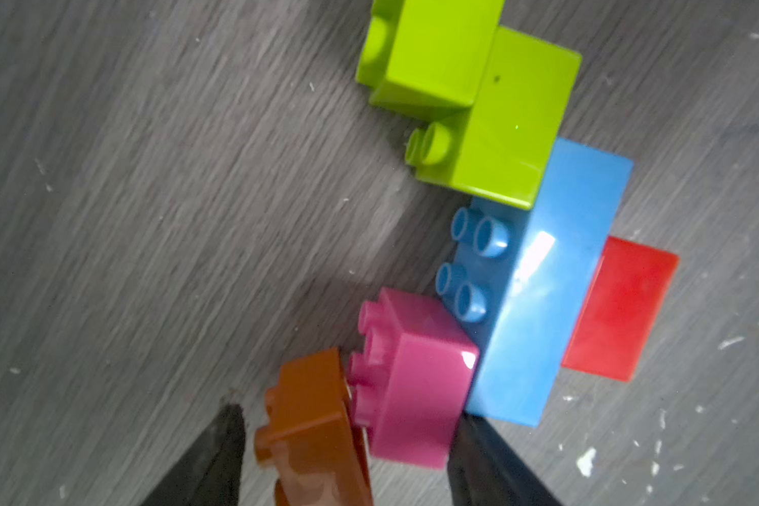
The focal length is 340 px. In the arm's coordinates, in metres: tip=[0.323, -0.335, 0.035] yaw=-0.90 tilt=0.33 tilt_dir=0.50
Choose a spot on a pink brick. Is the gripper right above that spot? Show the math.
Pink brick: pixel (412, 407)
Going straight down, the gripper lands at: (339, 427)
Error right in the picture ≈ 0.015 m
Error up in the picture ≈ 0.017 m
Picture right, in the arm's axes = (cos(yaw), sin(yaw)) = (cos(-0.90), sin(-0.90)) = (0.622, -0.783)
Picture up, in the arm's axes = (-sin(yaw), cos(yaw)) = (0.783, 0.622)
Move = error right × picture right + error up × picture up = 0.015 × (0.622, -0.783) + 0.017 × (0.783, 0.622) = (0.023, -0.001) m
Target = tip + move = (0.323, -0.335) + (0.023, -0.001) = (0.346, -0.336) m
Length of the move = √(0.023² + (-0.001)²) = 0.023 m
Lined up (within 0.02 m)? 0.023 ≥ 0.02, so no
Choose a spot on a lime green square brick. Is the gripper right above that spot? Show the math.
Lime green square brick: pixel (503, 155)
Going straight down, the gripper lands at: (339, 427)
Error right in the picture ≈ 0.033 m
Error up in the picture ≈ 0.068 m
Picture right, in the arm's axes = (cos(yaw), sin(yaw)) = (cos(-0.90), sin(-0.90)) = (0.622, -0.783)
Picture up, in the arm's axes = (-sin(yaw), cos(yaw)) = (0.783, 0.622)
Move = error right × picture right + error up × picture up = 0.033 × (0.622, -0.783) + 0.068 × (0.783, 0.622) = (0.074, 0.016) m
Target = tip + move = (0.323, -0.335) + (0.074, 0.016) = (0.397, -0.319) m
Length of the move = √(0.074² + 0.016²) = 0.076 m
Lined up (within 0.02 m)? 0.076 ≥ 0.02, so no
